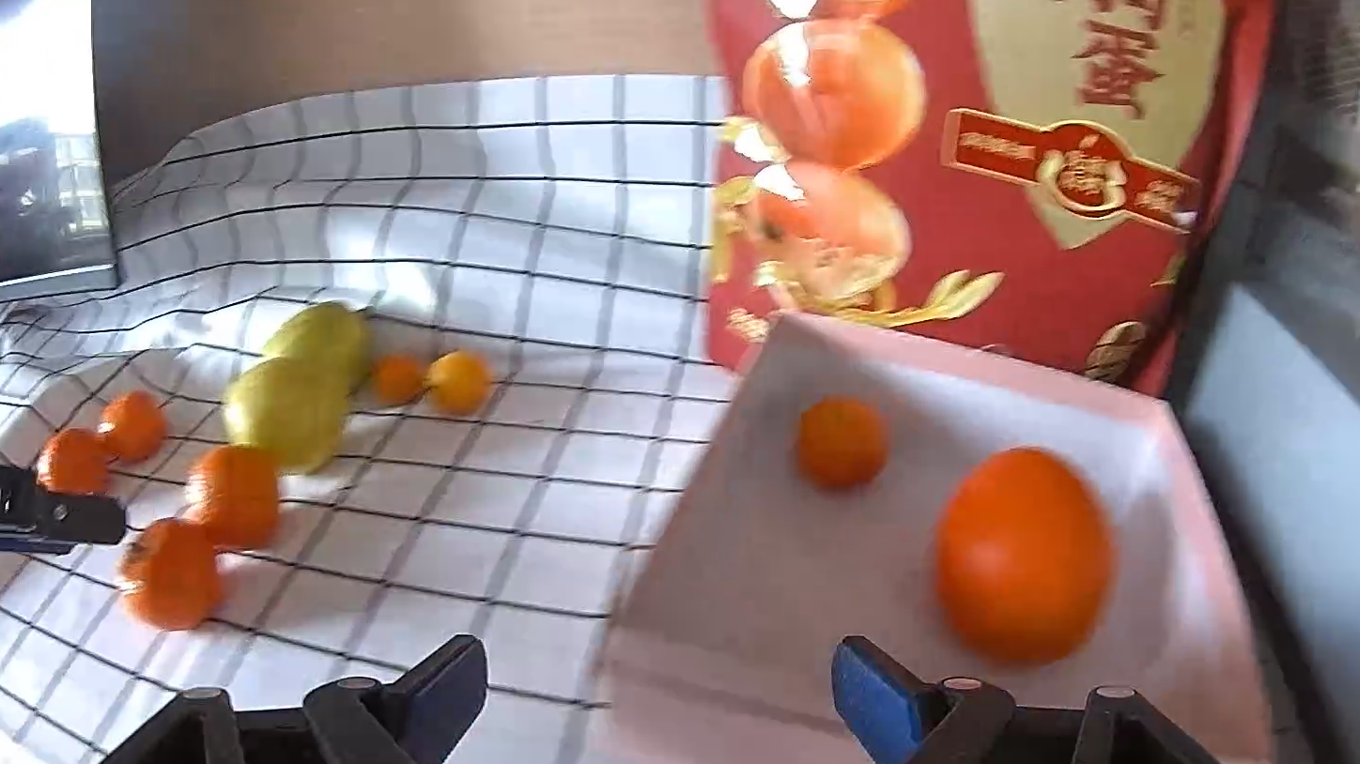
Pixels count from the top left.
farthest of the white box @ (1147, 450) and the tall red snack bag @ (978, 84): the white box
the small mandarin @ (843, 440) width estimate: 4 cm
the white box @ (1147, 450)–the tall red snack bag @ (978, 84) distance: 18 cm
